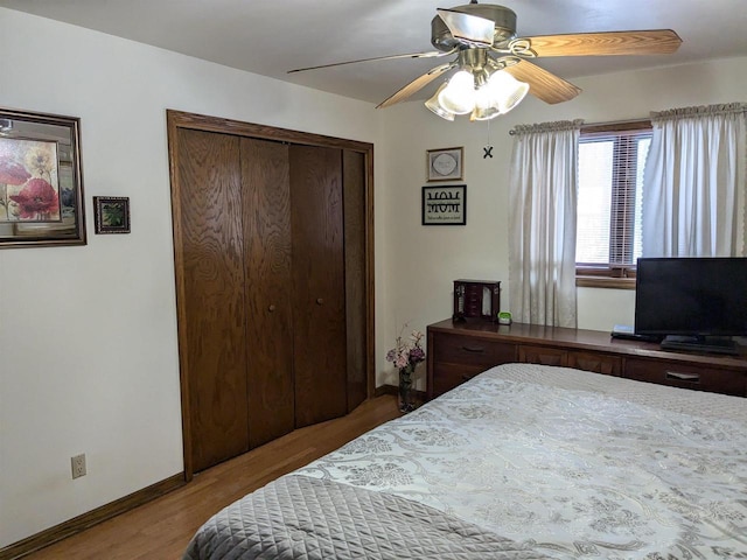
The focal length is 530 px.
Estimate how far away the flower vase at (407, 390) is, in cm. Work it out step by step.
Edges: (405, 367), (407, 412)
True size ≈ 35.4 cm
Size in pixels = √((407 - 405)² + (412 - 367)²) = 45 px
Distance = focal length · true size / size in pixels = 530 · 35.4 / 45 = 416.9 cm
